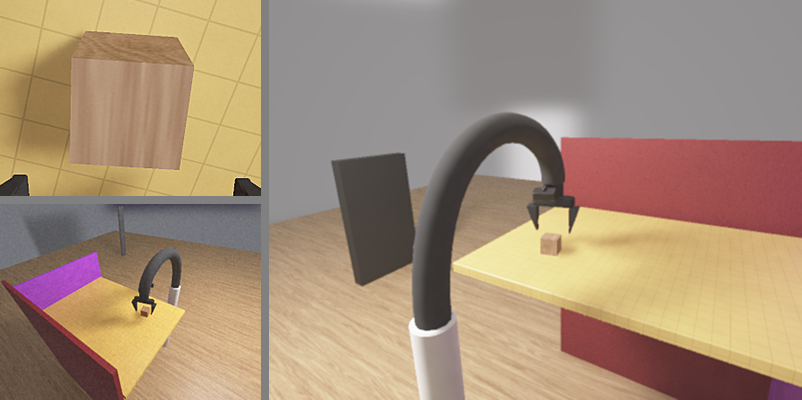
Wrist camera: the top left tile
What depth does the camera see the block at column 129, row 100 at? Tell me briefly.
0.152 m from the camera.

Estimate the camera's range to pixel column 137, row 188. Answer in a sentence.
The camera is 0.236 m from pixel column 137, row 188.

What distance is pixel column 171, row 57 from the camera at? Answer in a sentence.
It's about 0.155 m away.

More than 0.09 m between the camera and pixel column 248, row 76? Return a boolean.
true

